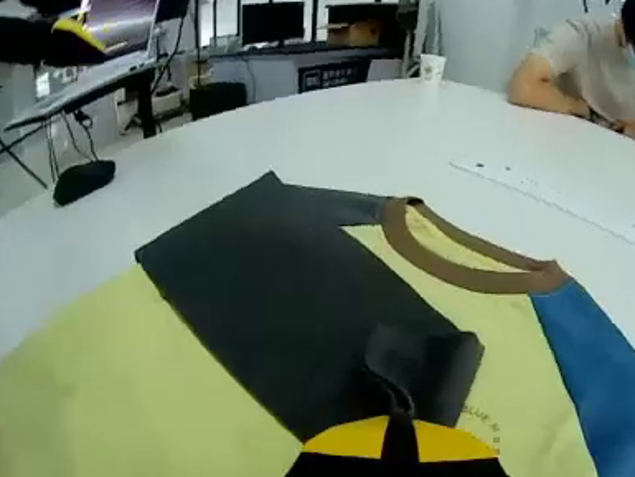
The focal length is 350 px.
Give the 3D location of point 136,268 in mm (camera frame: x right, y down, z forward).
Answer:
(-133, 19, 228)

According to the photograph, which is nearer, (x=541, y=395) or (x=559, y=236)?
(x=541, y=395)

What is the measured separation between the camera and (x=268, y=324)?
0.605 feet

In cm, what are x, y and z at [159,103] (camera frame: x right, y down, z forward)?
(-192.8, -158.8, 361.7)

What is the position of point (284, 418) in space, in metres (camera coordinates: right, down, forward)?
(-0.017, 0.078, 0.138)

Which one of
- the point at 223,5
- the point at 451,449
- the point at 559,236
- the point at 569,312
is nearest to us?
the point at 451,449

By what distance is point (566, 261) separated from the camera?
8.35 inches

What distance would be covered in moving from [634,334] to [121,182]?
1.757ft

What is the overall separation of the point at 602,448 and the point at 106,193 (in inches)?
19.83

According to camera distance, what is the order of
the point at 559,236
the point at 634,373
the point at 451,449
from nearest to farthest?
the point at 451,449 < the point at 634,373 < the point at 559,236

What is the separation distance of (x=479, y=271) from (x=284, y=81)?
2135mm

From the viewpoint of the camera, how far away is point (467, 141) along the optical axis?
44.1cm

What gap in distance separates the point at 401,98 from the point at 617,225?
0.526m

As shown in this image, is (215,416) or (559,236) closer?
(215,416)

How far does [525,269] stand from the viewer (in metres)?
0.205

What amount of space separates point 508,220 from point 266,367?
0.749ft

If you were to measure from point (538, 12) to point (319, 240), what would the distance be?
2.631m

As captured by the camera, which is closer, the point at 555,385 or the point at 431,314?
the point at 555,385

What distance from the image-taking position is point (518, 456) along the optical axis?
106 millimetres

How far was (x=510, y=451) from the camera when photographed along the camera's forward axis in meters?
0.109

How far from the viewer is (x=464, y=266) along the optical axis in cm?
21.1

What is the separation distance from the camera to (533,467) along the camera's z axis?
0.099 meters

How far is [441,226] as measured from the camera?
10.00 inches
